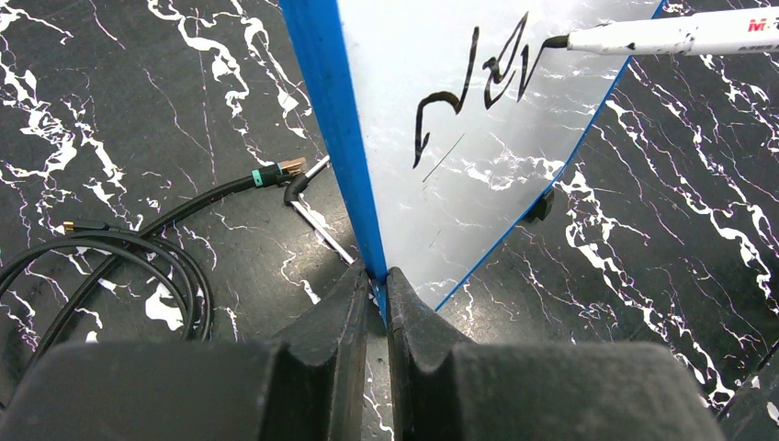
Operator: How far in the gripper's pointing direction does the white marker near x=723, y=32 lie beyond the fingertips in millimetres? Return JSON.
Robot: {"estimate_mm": 17}
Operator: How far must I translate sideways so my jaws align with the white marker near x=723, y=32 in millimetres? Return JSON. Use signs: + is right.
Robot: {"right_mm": 87}
